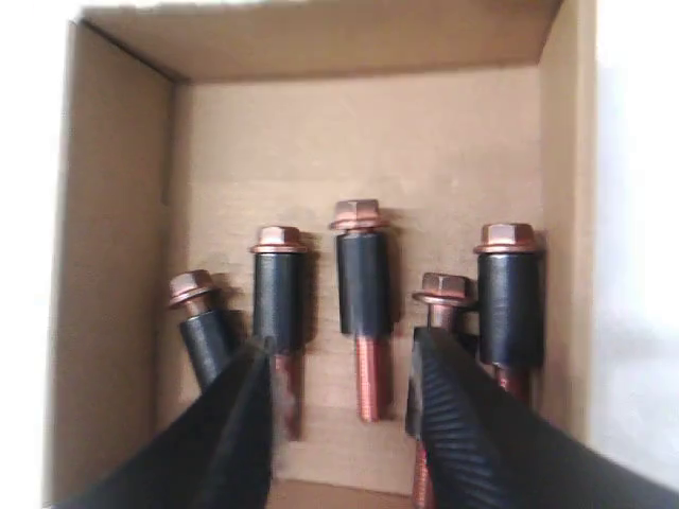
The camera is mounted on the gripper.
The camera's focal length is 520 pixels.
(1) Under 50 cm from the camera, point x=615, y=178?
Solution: Yes.
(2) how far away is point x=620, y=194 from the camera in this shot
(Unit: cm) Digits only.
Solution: 21
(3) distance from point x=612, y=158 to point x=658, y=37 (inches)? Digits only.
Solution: 2
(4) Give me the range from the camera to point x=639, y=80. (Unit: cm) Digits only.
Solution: 22
